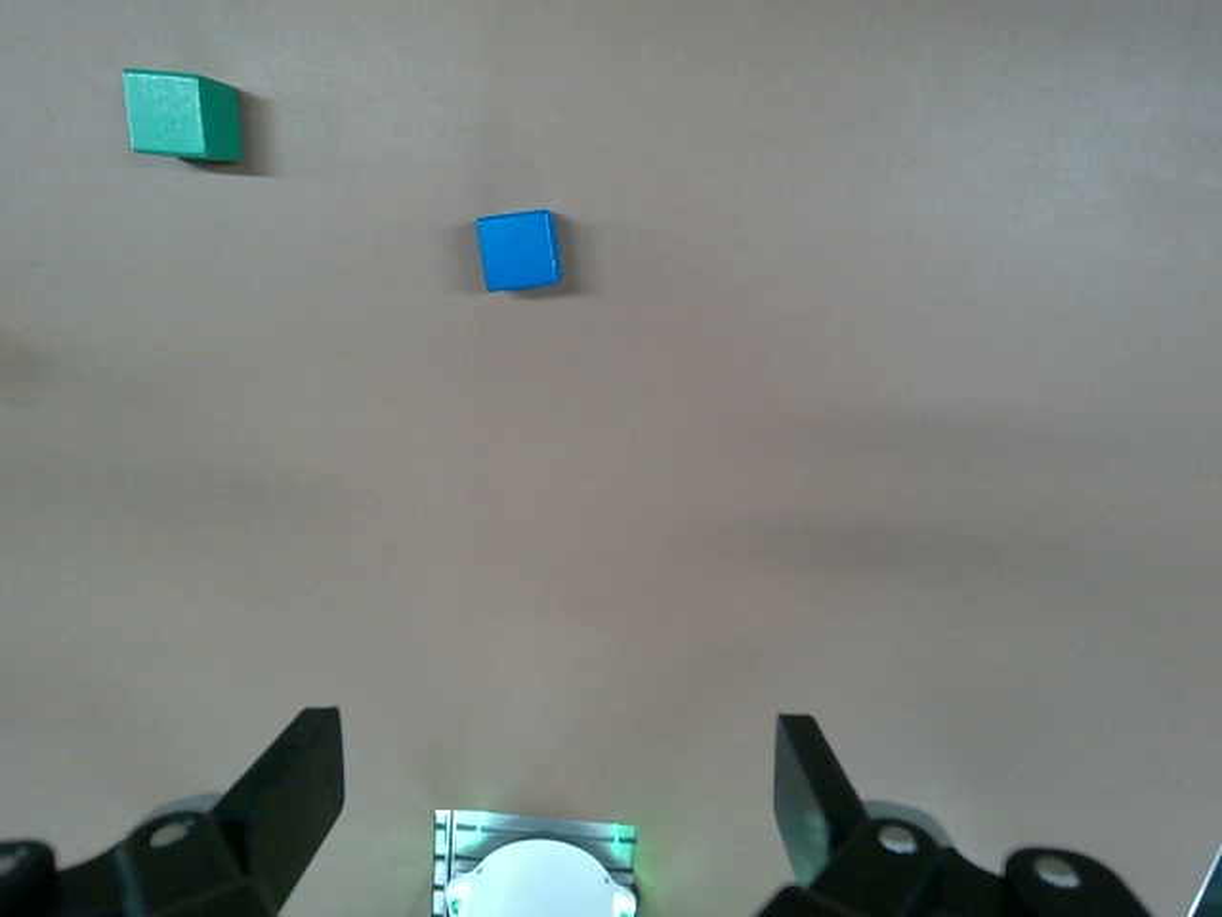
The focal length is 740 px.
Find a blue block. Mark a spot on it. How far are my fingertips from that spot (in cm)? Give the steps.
Where the fingertips would meet: pixel (567, 730), depth ≈ 16.4 cm
Blue block: pixel (520, 253), depth ≈ 49.9 cm
Forward = object depth - fingertip depth = 49.9 - 16.4 = 33.5 cm
Right of the fingertips ≈ -5.4 cm
Down from the fingertips ≈ -20.0 cm
Straight-line distance = √(forward² + right² + down²) = √(33.5² + (-5.4)² + (-20.0)²) = 39.4 cm
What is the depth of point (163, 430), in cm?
58.6
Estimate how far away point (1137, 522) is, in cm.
61.2
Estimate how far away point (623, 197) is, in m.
0.534
